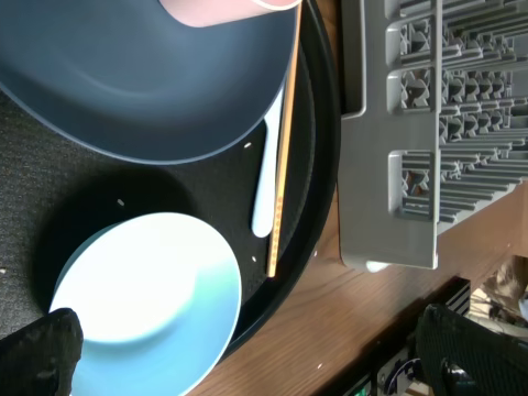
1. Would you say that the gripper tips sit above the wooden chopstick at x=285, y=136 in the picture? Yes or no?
No
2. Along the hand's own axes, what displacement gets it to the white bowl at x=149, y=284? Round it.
7 centimeters left / 9 centimeters down / 13 centimeters forward
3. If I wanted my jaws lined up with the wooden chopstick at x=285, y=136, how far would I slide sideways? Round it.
3 centimeters right
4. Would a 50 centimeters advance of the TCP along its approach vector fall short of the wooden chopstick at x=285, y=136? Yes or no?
No
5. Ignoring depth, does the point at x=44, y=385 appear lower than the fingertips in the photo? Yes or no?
Yes
